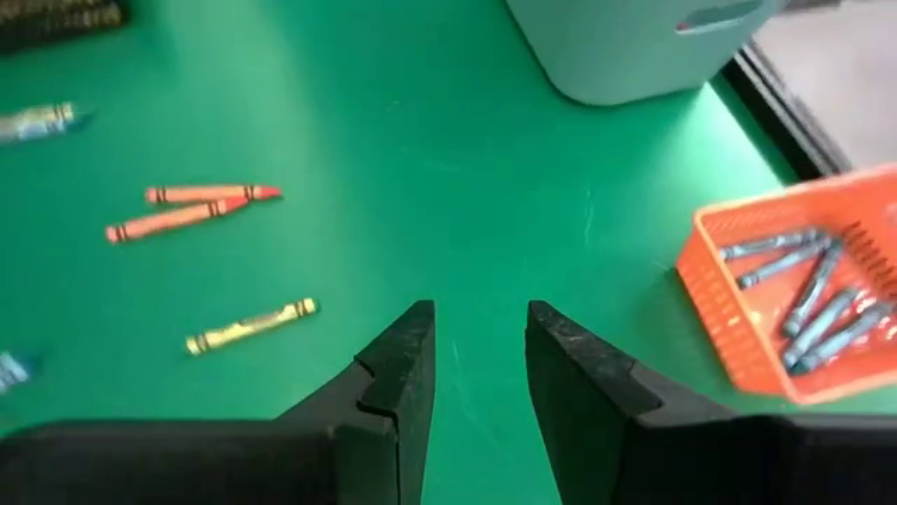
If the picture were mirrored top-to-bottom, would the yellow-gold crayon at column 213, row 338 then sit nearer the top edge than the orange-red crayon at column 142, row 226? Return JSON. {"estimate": "yes"}
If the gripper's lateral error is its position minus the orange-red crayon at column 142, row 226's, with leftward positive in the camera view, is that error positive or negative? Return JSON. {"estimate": "negative"}
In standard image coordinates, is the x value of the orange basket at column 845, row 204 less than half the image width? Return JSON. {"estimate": "no"}
